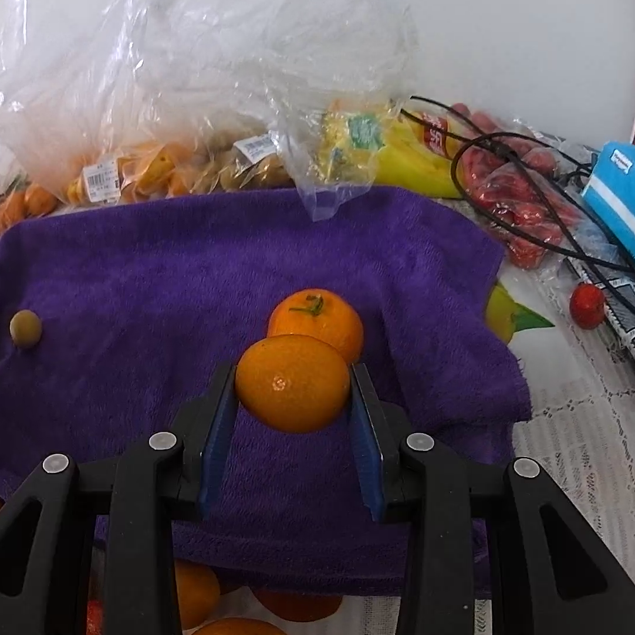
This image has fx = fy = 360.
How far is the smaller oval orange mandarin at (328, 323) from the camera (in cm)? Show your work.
Real span: about 3.9 cm
Edge pixels: (277, 306), (363, 335)
Span in the image = sqrt((363 - 277)^2 + (335 - 306)^2) = 91 px
Depth = focal length * real span / span in the image = 360 * 3.9 / 91 = 15.4 cm
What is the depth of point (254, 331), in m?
0.191
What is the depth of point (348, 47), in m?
0.178
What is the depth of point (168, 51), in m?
0.193
